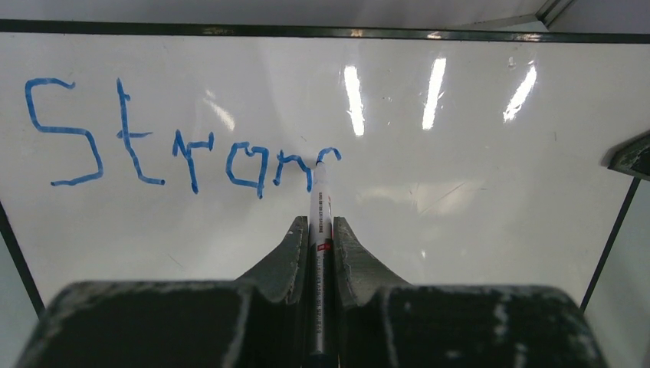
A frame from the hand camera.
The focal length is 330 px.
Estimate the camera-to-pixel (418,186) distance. around 21.8 centimeters
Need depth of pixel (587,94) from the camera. around 20.8 centimeters
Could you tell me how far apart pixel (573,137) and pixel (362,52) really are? around 15.7 centimeters
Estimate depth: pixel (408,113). around 19.7 centimeters
